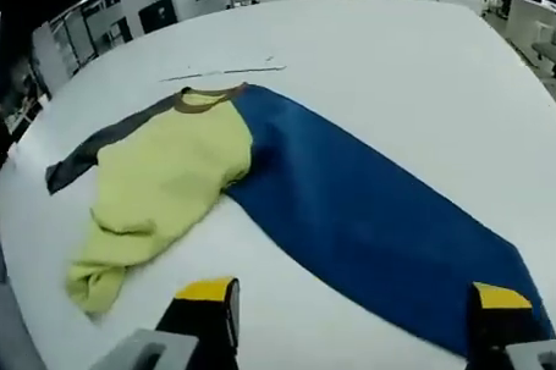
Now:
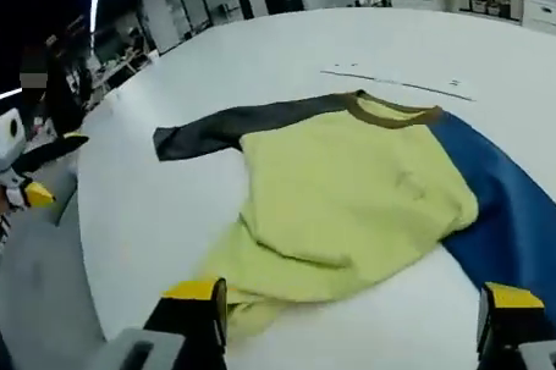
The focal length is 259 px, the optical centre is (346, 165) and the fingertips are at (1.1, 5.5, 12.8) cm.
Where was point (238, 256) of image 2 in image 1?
[86, 241]
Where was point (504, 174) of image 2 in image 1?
[285, 119]
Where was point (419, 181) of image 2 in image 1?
[212, 147]
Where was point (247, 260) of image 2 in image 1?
[96, 243]
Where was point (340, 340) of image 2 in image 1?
[160, 290]
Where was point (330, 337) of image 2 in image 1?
[154, 289]
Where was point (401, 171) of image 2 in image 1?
[201, 144]
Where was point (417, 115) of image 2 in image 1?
[225, 95]
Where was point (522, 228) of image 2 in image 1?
[299, 163]
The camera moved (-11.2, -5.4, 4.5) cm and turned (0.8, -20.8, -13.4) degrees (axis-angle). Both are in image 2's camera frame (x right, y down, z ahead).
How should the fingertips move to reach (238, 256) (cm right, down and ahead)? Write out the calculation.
Same point in image 1: (86, 241)
Lens distortion: too large to triangulate
Depth by eye ≈ 20.6 cm
Right of the camera ≈ -9.7 cm
Down from the camera ≈ 8.2 cm
Offset = (right, down, depth) - fingertips = (-9.7, 8.2, 20.6) - (1.1, 5.5, 12.8) = (-10.8, 2.7, 7.8) cm
Between the fingers? no
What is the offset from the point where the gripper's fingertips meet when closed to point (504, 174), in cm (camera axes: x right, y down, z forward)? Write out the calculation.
Same point in image 1: (285, 119)
Lens distortion: too large to triangulate
Depth by eye ≈ 23.5 cm
Right of the camera ≈ 16.4 cm
Down from the camera ≈ 0.9 cm
Offset = (right, down, depth) - fingertips = (16.4, 0.9, 23.5) - (1.1, 5.5, 12.8) = (15.3, -4.6, 10.7) cm
Between the fingers? no
